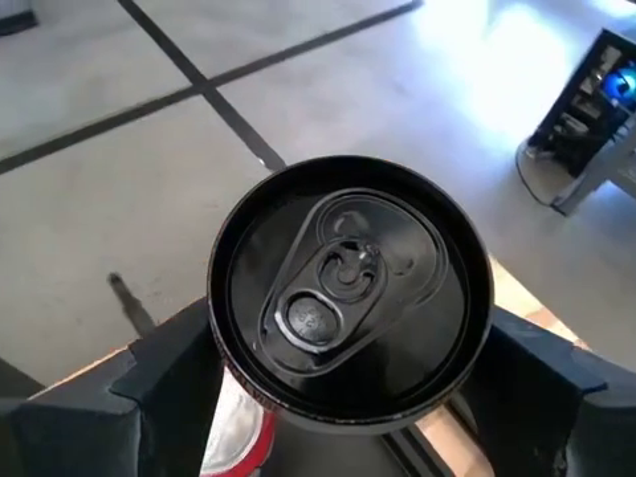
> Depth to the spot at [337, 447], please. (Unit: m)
Its depth is about 0.314 meters.
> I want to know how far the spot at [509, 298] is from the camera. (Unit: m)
About 0.398 meters.
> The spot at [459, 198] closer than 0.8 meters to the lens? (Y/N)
N.
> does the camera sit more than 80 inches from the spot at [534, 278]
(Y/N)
N.
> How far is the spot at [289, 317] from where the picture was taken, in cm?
9.1 centimeters or so.
